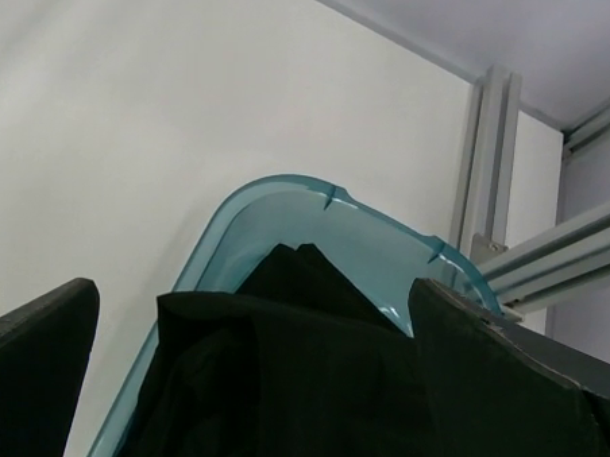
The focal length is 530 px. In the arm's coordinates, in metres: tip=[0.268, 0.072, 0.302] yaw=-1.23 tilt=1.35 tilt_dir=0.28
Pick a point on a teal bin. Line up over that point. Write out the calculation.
Teal bin: at (300, 178)
Spot straight below the gripper: (167, 387)
Error right in the picture ≈ 0.093 m
Error up in the picture ≈ 0.167 m
Picture right, in the arm's axes = (cos(yaw), sin(yaw)) = (cos(-1.23), sin(-1.23)) = (0.334, -0.942)
Picture up, in the arm's axes = (-sin(yaw), cos(yaw)) = (0.942, 0.334)
Move = error right * picture right + error up * picture up = 0.093 * (0.334, -0.942) + 0.167 * (0.942, 0.334) = (0.188, -0.032) m
New position = tip + move = (0.268, 0.072) + (0.188, -0.032) = (0.456, 0.040) m
Length of the move = sqrt(0.188^2 + (-0.032)^2) = 0.191 m
Lined up before moving (within 0.02 m)? 0.191 >= 0.02, so no
